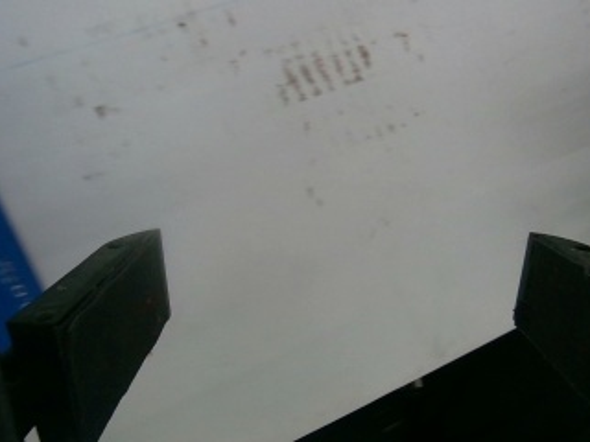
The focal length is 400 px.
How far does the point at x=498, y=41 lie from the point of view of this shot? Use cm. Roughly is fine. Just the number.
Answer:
30
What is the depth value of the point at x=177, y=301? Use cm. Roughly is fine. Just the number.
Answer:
26
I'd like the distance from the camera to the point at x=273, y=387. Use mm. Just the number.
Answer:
277
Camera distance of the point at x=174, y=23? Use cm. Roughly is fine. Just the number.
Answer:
25
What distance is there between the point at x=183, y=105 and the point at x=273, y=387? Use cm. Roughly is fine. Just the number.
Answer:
20
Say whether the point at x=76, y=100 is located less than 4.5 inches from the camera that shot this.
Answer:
no
